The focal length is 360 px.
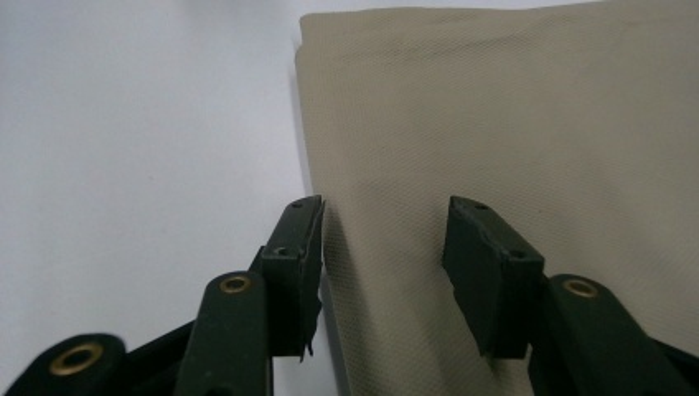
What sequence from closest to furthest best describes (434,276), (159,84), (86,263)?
(434,276)
(86,263)
(159,84)

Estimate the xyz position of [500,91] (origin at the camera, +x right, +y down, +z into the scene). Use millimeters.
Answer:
(52, -36, 123)

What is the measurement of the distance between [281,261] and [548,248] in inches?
2.83

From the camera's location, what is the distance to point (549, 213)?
99 millimetres

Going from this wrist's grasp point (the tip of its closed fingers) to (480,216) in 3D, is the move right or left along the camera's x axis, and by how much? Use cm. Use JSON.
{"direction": "right", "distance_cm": 2.0}

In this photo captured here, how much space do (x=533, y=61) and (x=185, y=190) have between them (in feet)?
0.44

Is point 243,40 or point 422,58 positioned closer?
point 422,58

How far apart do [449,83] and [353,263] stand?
0.07 meters

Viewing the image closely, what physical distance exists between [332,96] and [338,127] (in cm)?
1.4

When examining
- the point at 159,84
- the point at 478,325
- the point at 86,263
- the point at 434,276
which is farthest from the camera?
the point at 159,84

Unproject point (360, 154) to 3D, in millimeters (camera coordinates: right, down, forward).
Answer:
(3, -13, 107)

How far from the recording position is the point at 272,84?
0.14 metres

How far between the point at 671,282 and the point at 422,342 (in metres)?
0.07

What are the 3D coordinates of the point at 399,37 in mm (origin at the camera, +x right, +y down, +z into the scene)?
(19, -60, 133)

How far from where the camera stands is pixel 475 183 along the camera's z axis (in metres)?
0.10

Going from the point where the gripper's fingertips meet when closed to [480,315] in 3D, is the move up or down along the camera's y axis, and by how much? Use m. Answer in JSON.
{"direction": "down", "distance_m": 0.017}

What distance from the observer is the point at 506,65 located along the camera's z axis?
129mm

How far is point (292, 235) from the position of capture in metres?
0.08

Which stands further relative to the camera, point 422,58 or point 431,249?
point 422,58

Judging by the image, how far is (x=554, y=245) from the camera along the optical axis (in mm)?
96

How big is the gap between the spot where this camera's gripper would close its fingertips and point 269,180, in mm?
42

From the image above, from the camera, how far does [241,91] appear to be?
143 mm

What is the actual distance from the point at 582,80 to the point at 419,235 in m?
0.09

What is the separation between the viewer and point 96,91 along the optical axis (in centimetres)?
14.3

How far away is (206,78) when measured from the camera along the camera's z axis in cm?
14.6

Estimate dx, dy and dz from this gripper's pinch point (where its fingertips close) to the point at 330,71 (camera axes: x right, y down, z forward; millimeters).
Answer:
(-15, -51, 14)

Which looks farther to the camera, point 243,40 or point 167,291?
point 243,40
